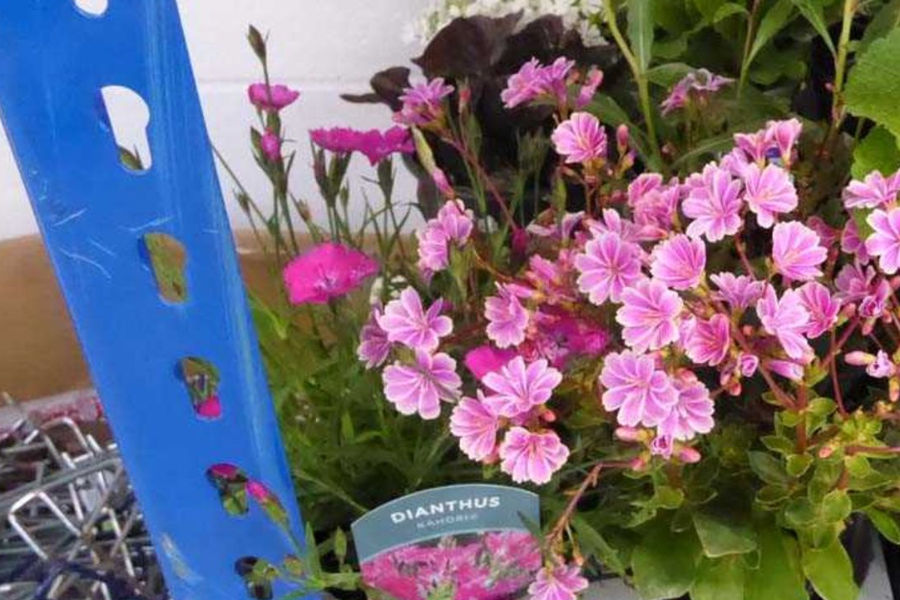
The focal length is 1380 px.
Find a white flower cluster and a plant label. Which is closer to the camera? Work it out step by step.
White flower cluster: pixel (517, 2), depth ~ 80.6 cm
Plant label: pixel (449, 550), depth ~ 60.6 cm
Compare the depths: 60.6 < 80.6
Closer: plant label
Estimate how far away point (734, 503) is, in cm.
64.3
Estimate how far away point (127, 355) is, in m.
0.46
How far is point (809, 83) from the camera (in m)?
0.79
